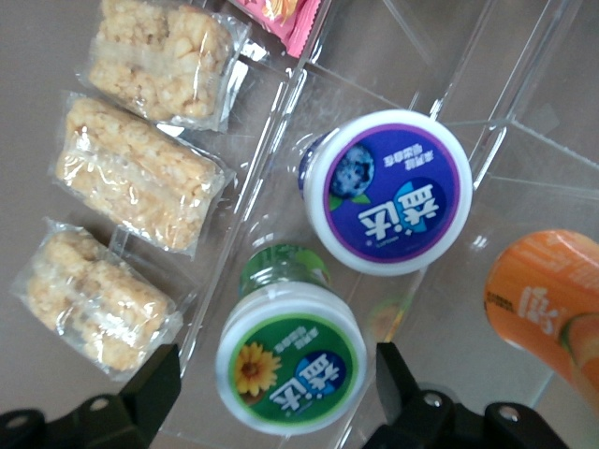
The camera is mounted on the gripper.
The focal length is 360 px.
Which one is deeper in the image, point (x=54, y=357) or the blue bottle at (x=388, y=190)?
Point (x=54, y=357).
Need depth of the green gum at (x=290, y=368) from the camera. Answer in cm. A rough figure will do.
12 cm.
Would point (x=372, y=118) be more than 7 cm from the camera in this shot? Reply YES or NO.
YES.
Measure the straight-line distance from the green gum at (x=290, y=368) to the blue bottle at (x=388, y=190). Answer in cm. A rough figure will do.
7 cm.
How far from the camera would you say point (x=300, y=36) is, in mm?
211 mm.
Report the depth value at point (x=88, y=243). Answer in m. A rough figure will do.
0.25 m.
